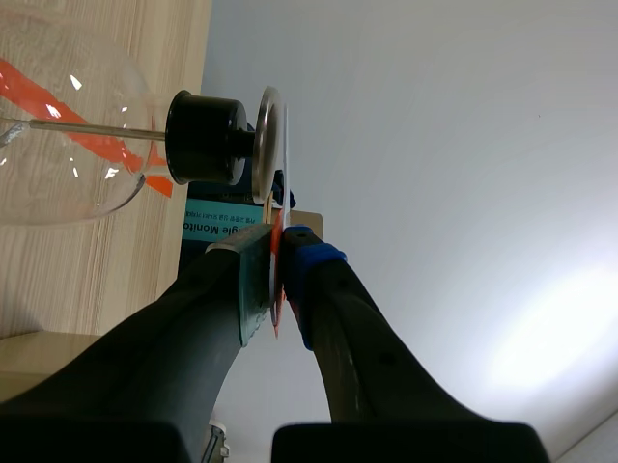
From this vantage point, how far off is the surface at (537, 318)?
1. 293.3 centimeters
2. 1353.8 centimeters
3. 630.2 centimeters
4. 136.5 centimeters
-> 4
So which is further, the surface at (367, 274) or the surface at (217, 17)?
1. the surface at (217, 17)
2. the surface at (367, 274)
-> 2
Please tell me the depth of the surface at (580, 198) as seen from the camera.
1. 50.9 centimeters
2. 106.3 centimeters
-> 2
